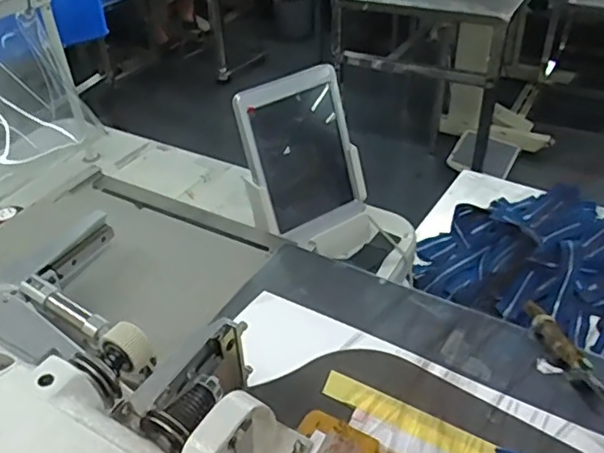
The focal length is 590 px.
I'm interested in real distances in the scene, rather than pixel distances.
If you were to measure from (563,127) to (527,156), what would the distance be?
0.980ft

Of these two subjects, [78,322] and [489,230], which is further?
[489,230]

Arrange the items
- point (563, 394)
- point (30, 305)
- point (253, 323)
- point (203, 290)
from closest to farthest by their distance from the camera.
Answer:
point (30, 305)
point (563, 394)
point (253, 323)
point (203, 290)

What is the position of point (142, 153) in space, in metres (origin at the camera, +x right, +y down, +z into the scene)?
(-0.287, -0.132, 1.044)

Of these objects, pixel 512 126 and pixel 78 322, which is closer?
pixel 78 322

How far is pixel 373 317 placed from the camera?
559mm

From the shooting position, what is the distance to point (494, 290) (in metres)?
0.897

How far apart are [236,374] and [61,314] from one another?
0.464 ft

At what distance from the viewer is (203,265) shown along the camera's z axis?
25.31 inches

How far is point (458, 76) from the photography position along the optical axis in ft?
5.599

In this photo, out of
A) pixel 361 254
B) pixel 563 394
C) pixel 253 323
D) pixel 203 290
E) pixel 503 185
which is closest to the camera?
pixel 563 394

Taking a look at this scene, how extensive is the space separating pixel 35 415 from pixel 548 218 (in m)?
0.940

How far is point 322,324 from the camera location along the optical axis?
1.840ft

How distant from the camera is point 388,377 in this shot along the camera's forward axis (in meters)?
0.507

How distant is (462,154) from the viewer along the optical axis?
2.189m

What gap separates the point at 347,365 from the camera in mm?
515

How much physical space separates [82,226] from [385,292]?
1.014 feet

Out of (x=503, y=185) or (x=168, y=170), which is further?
(x=503, y=185)

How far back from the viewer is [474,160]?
87.50 inches

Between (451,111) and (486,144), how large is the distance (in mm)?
225

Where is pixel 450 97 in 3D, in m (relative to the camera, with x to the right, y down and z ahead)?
(0.574, -0.501, 2.302)

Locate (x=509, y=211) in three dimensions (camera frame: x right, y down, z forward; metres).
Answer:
(0.371, -0.027, 1.072)

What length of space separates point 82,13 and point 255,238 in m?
1.080
